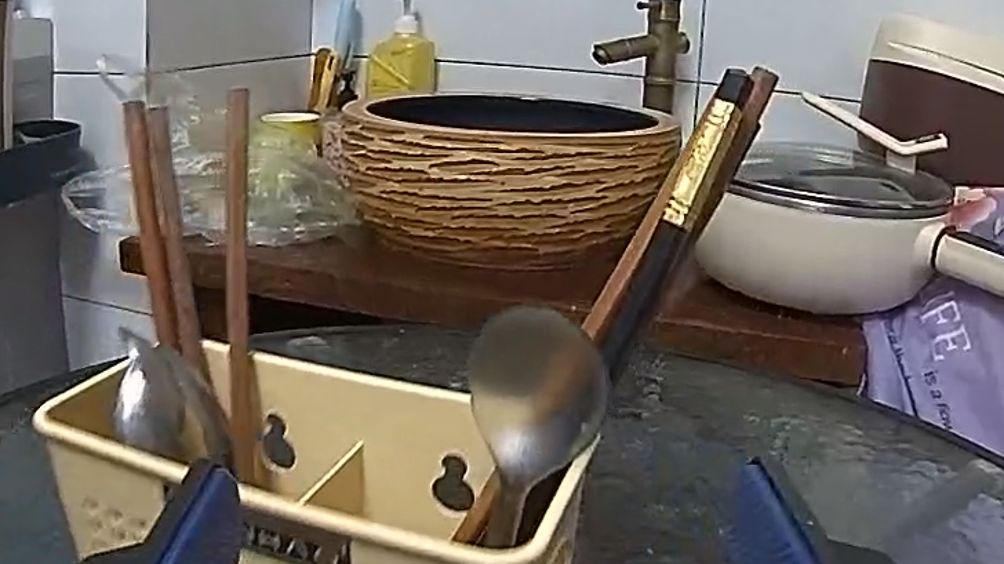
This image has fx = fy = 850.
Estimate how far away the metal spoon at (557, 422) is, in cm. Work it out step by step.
True size ≈ 2.9 cm
Edge pixels: (480, 430), (603, 418)
Size in pixels = √((603 − 480)² + (430 − 418)²) = 124 px
Depth = focal length × true size ÷ size in pixels = 850 × 2.9 ÷ 124 = 19.9 cm
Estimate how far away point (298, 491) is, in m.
0.26
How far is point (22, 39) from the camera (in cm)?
90.5
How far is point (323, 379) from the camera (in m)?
0.25
